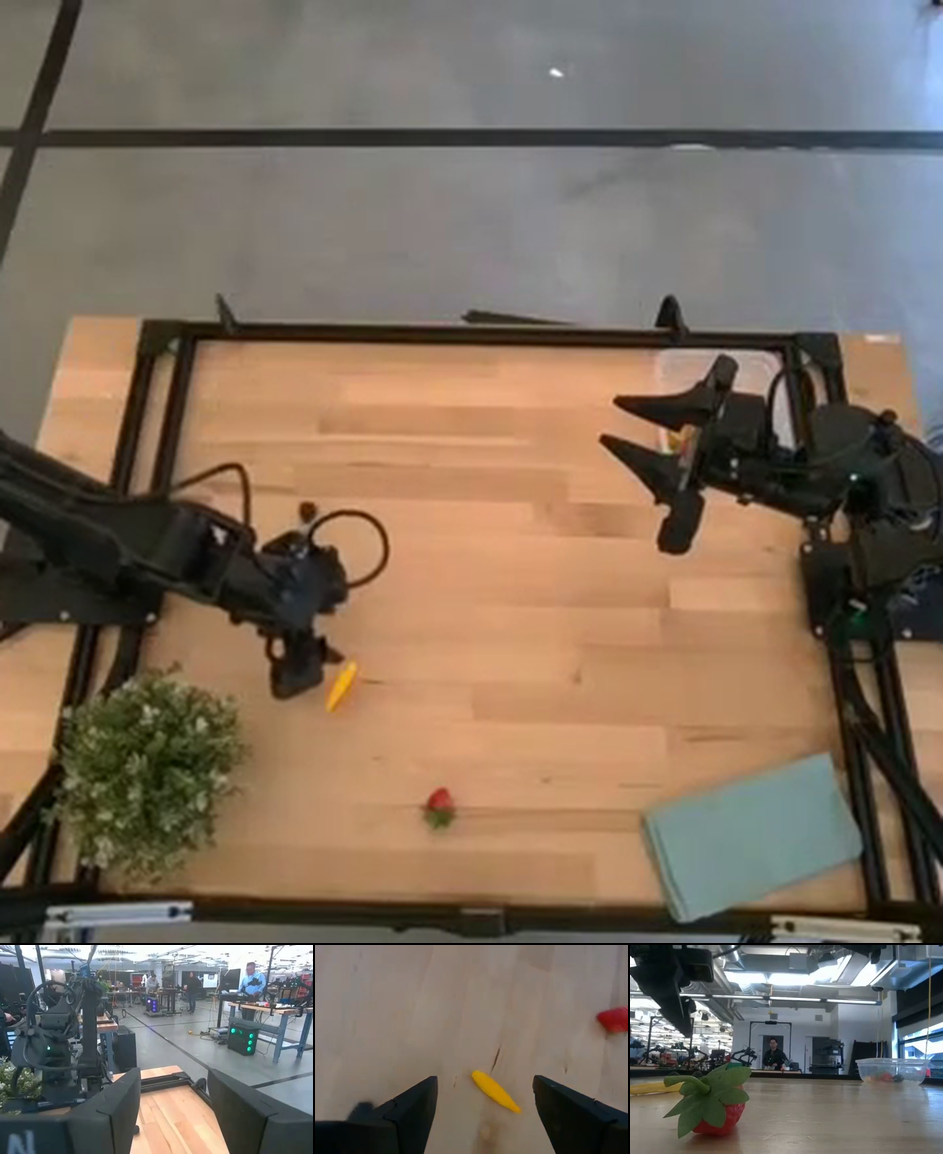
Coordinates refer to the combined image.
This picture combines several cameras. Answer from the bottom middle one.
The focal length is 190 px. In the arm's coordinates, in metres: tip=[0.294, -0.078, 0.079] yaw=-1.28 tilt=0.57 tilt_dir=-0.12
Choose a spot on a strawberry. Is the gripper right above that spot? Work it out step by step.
Strawberry: at (618, 1018)
Going straight down, the gripper lands at: (452, 1083)
Gap right in the image ≈ 0.205 m
Gap up in the image ≈ 0.078 m
Image right, in the arm's axes = (cos(yaw), sin(yaw)) = (cos(-1.28), sin(-1.28)) = (0.287, -0.958)
Image up, in the arm's axes = (-sin(yaw), cos(yaw)) = (0.958, 0.287)
Move = gap right * image right + gap up * image up = 0.205 * (0.287, -0.958) + 0.078 * (0.958, 0.287) = (0.134, -0.174) m
Target = tip + move = (0.294, -0.078) + (0.134, -0.174) = (0.428, -0.252) m
Distance to move = sqrt(0.134^2 + (-0.174)^2) = 0.220 m
Lined up (within 0.02 m)? 0.220 >= 0.02, so no
